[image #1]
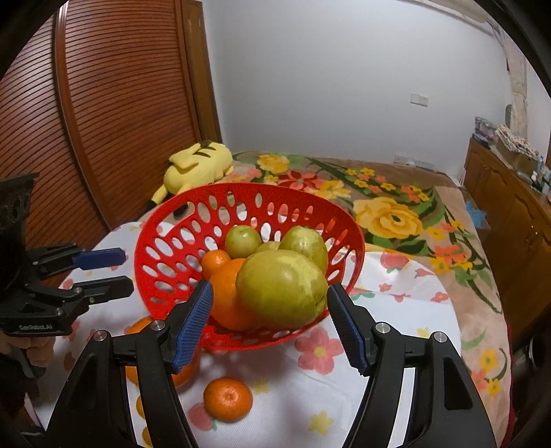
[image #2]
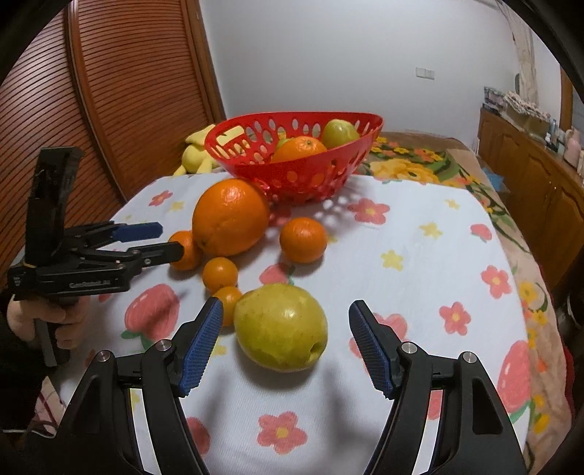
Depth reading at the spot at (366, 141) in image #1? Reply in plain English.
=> The distance from the camera to the spot at (366, 141) in image #1 is 1.666m.
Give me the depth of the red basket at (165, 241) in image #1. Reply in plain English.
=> The red basket at (165, 241) in image #1 lies at roughly 0.251m from the camera.
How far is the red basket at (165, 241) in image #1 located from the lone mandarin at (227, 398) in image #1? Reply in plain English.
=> The lone mandarin at (227, 398) in image #1 lies at a distance from the red basket at (165, 241) in image #1 of about 0.200m.
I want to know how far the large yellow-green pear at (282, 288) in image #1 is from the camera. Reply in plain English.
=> The camera sees the large yellow-green pear at (282, 288) in image #1 at a depth of 0.123m.
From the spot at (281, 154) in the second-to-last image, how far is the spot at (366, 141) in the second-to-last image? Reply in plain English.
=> The real-world distance between the spot at (281, 154) in the second-to-last image and the spot at (366, 141) in the second-to-last image is approximately 0.949m.
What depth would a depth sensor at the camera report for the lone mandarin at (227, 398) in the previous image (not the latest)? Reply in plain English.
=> Seen from the camera, the lone mandarin at (227, 398) in the previous image (not the latest) lies at a depth of 0.136m.
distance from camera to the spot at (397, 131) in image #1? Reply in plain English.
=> The depth of the spot at (397, 131) in image #1 is 1.477m.
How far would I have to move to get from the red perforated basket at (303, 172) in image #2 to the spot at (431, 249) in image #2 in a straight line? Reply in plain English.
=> The distance of the red perforated basket at (303, 172) in image #2 from the spot at (431, 249) in image #2 is about 0.161m.
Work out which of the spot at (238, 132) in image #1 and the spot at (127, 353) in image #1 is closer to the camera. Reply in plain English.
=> Between the spot at (127, 353) in image #1 and the spot at (238, 132) in image #1, the nearer to the camera turns out to be the spot at (127, 353) in image #1.
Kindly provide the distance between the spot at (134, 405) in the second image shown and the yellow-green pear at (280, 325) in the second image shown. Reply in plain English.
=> The distance separating the spot at (134, 405) in the second image shown and the yellow-green pear at (280, 325) in the second image shown is roughly 0.167m.
